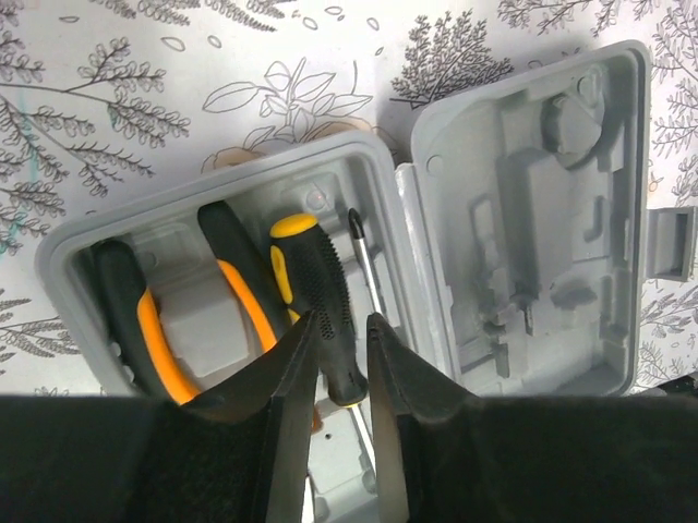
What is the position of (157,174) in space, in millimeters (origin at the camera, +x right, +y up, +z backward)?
(-69, 33, -150)

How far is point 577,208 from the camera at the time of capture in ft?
0.70

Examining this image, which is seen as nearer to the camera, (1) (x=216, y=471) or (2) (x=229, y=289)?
(1) (x=216, y=471)

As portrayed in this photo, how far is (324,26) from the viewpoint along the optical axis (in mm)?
154

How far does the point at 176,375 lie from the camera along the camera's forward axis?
14.5 cm

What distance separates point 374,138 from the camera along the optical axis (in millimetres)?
152

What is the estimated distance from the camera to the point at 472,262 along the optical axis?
0.696 ft

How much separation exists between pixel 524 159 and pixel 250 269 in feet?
0.44

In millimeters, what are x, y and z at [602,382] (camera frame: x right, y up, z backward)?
(158, -73, -265)

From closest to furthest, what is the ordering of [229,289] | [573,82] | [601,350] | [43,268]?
[43,268] < [229,289] < [573,82] < [601,350]

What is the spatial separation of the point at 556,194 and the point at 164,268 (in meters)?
0.18

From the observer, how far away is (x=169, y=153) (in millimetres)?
149

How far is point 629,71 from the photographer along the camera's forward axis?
0.19 meters

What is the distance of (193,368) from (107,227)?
58mm

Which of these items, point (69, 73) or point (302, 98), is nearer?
point (69, 73)

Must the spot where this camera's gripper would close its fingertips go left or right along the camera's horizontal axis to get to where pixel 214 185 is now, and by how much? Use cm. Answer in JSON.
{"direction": "left", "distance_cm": 4.1}

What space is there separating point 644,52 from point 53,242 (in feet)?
0.80

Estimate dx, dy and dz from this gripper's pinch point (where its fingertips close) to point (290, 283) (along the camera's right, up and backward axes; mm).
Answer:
(-18, 12, -6)

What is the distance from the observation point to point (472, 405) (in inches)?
1.38

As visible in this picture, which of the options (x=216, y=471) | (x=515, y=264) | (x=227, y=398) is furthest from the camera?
(x=515, y=264)

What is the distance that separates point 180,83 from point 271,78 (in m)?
0.03

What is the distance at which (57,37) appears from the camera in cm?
12.8

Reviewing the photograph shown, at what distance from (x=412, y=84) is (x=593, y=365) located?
0.709 feet

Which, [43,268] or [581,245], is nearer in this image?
[43,268]

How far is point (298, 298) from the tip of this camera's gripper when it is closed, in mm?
19

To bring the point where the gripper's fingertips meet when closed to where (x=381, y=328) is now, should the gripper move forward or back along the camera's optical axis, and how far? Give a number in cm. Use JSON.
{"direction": "back", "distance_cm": 2.5}

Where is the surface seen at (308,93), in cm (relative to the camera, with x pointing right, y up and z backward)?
(-1.6, 6.6, -15.9)
